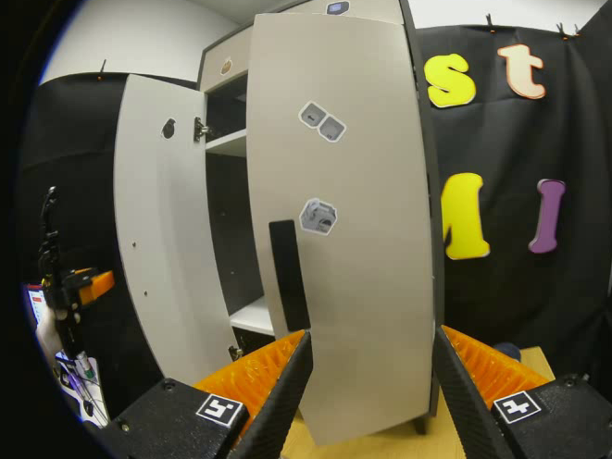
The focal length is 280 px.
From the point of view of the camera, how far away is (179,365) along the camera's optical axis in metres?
0.490

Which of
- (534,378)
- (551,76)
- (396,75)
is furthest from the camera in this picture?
(551,76)

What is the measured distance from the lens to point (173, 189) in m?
0.555

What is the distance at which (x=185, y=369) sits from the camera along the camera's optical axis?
0.502m

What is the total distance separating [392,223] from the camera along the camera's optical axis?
15.83 inches

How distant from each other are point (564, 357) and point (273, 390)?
1.356 m

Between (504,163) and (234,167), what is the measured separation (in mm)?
836

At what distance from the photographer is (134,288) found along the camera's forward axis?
1.457ft

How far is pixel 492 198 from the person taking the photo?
2.502 ft

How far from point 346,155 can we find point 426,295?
0.277m

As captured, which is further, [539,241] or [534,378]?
[539,241]

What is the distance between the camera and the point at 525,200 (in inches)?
27.86

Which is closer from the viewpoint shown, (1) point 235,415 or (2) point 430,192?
(1) point 235,415

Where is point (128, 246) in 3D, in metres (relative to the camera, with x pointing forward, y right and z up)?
(0.445, -0.350, -0.032)

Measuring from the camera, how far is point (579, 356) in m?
0.610

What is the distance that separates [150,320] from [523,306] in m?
1.157

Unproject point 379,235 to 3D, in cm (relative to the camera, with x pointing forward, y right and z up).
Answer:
(40.4, 10.7, -1.0)

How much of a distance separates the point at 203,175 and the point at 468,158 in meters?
0.797

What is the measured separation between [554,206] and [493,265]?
1.096ft

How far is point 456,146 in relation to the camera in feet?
2.583

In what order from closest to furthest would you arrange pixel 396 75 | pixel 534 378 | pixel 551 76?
pixel 534 378
pixel 396 75
pixel 551 76

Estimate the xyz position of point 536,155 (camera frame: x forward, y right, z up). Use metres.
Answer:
(0.659, 0.746, 0.298)

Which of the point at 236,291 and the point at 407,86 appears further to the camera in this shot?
the point at 236,291
